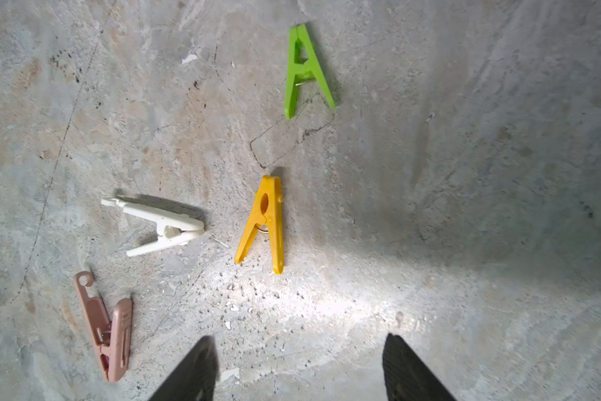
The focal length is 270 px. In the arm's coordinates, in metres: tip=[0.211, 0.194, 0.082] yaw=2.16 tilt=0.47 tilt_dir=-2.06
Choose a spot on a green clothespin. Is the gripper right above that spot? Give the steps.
Green clothespin: at (305, 70)
Spot straight below the gripper: (326, 276)
Error right in the picture ≈ -0.011 m
Error up in the picture ≈ 0.115 m
Picture right, in the arm's axes = (cos(yaw), sin(yaw)) = (cos(2.16), sin(2.16)) = (-0.556, 0.831)
Picture up, in the arm's axes = (-sin(yaw), cos(yaw)) = (-0.831, -0.556)
Move = error right × picture right + error up × picture up = -0.011 × (-0.556, 0.831) + 0.115 × (-0.831, -0.556) = (-0.089, -0.073) m
New position = tip + move = (0.211, 0.194) + (-0.089, -0.073) = (0.122, 0.121) m
Distance to move = √((-0.089)² + (-0.073)²) = 0.115 m
Lined up (within 0.02 m)? 0.115 ≥ 0.02, so no
